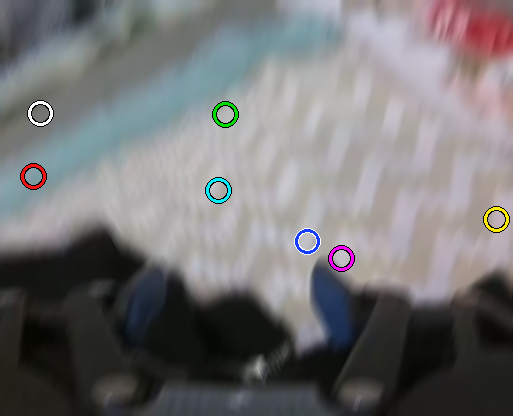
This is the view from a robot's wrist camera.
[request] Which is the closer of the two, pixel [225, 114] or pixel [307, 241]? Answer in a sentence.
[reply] That would be pixel [307, 241].
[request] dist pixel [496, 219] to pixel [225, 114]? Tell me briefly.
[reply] ~0.205 metres
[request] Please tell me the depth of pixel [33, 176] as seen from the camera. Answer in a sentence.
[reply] I'd estimate 0.351 metres.
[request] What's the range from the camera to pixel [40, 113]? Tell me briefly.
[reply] About 0.430 metres from the camera.
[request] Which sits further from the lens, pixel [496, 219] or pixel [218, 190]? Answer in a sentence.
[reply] I think pixel [218, 190].
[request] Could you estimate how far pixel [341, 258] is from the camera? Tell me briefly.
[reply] Approximately 0.204 metres.
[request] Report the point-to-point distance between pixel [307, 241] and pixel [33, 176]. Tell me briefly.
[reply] roughly 0.275 metres
